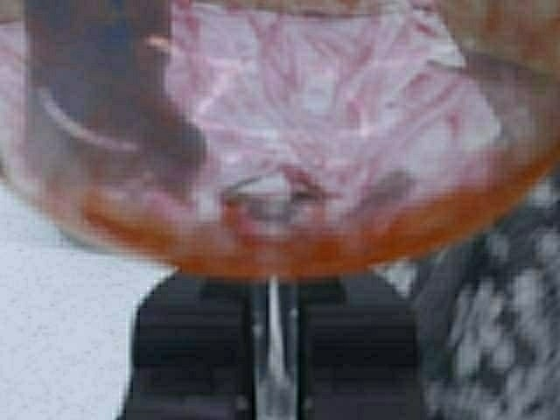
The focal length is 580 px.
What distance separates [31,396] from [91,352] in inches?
1.31

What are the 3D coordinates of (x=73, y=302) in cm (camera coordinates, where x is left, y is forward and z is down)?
(11.2, 31.0, 4.0)

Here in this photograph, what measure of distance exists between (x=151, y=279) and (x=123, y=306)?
2.7 cm

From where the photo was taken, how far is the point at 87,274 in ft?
1.084

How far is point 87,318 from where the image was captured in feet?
0.984

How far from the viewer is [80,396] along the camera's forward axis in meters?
0.257

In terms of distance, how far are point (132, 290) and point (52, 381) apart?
0.231 ft

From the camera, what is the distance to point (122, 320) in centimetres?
30.0

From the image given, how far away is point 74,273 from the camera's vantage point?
331 mm

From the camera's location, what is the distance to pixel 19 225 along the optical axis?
374 mm

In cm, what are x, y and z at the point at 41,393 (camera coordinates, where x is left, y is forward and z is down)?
(10.8, 25.9, 7.5)

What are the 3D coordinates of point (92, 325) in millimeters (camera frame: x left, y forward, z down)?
(97, 296, 50)

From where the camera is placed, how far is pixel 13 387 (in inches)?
10.32

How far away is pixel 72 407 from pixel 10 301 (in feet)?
0.291

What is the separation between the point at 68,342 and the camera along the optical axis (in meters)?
0.286

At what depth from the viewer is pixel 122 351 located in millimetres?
281
